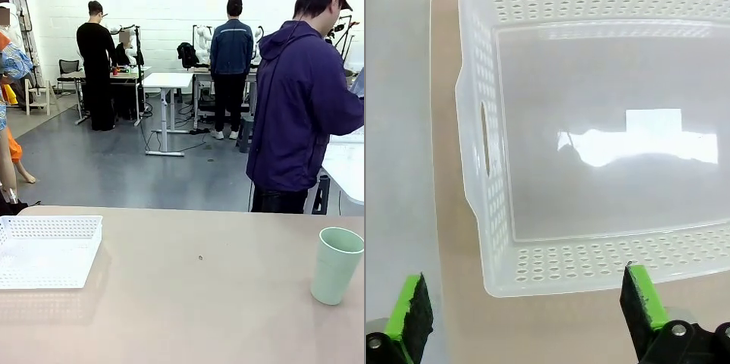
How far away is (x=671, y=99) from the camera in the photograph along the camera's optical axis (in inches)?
11.33

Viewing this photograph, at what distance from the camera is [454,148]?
0.289 meters

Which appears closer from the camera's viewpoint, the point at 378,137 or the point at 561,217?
the point at 561,217

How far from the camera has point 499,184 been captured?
11.31 inches

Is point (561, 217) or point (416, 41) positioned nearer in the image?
point (561, 217)

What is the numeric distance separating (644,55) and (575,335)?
266 millimetres

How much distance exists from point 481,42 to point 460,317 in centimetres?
24.8

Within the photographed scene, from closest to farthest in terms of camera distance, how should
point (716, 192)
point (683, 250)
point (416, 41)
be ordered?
point (683, 250), point (716, 192), point (416, 41)

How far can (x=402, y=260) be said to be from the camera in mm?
1091

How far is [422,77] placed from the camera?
3.250 ft

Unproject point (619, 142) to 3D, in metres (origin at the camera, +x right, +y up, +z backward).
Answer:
(0.061, 0.033, -0.292)

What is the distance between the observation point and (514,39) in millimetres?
276

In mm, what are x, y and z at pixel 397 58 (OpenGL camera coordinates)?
(-457, 383, -964)

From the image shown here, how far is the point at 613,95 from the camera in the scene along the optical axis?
286mm

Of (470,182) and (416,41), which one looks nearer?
(470,182)

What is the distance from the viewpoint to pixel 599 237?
304mm

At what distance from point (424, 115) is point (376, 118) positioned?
0.533 feet

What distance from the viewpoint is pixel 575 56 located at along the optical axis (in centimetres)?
28.0

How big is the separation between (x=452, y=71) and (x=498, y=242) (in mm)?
147

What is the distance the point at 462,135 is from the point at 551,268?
11.6cm

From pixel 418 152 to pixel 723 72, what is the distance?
35.59 inches

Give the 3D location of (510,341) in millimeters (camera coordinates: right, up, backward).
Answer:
(-35, -158, -321)

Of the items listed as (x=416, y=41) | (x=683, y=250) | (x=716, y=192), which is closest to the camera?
(x=683, y=250)
